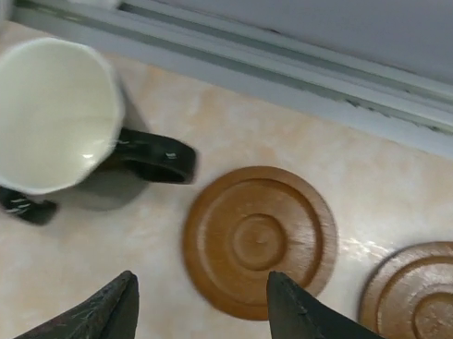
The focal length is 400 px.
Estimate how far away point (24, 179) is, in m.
0.209
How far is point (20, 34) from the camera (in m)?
0.342
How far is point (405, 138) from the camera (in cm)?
30.0
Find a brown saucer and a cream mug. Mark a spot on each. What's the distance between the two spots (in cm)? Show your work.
Brown saucer: at (260, 223), depth: about 29.0 cm
Cream mug: at (44, 105), depth: about 24.4 cm
Difference in the image plane: about 15.5 cm
Depth difference = 29.0 - 24.4 = 4.6 cm
Total distance = sqrt(difference in the image plane^2 + depth difference^2) = sqrt(15.5^2 + 4.6^2) = 16.2 cm
